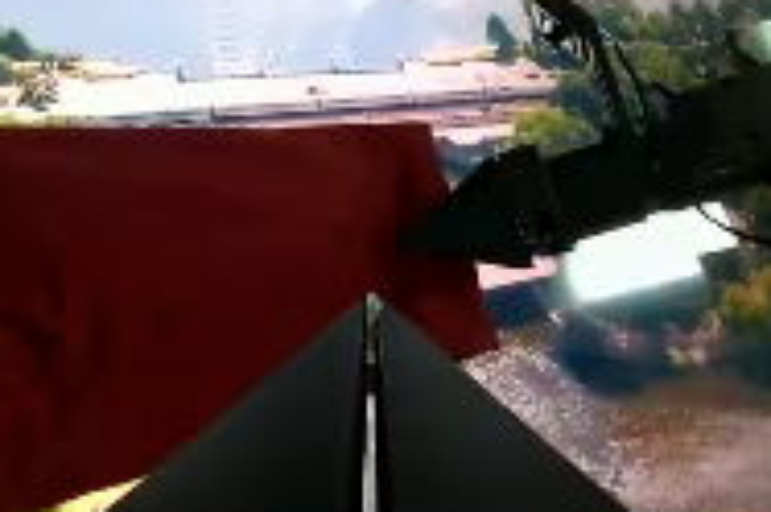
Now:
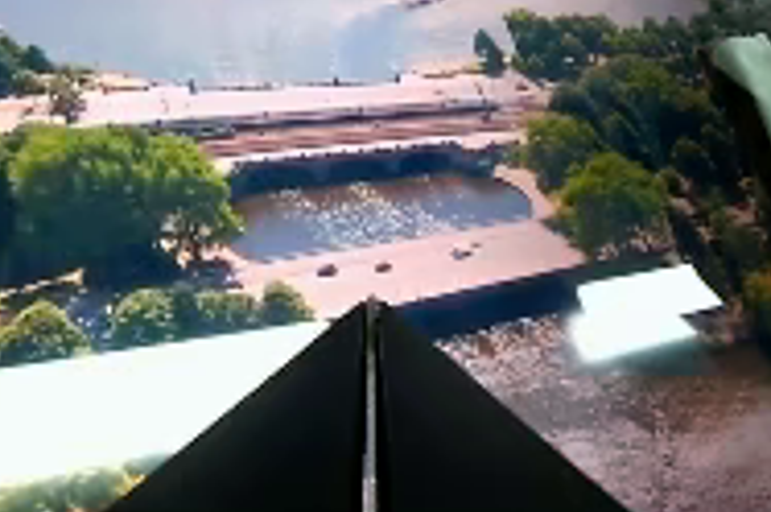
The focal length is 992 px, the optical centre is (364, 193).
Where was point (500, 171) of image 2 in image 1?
hidden
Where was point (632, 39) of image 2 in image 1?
[654, 24]
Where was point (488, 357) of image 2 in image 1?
hidden
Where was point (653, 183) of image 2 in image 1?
hidden
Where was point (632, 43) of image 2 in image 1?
[654, 28]
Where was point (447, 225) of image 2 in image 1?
hidden
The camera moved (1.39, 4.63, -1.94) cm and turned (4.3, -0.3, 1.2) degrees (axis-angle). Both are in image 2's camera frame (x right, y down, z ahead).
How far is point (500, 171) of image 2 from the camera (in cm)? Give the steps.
In image 1: hidden, so can't triangulate
Estimated depth ~ 69.0 cm
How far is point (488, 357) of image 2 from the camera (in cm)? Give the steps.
In image 1: hidden, so can't triangulate
Estimated depth ~ 61.9 cm
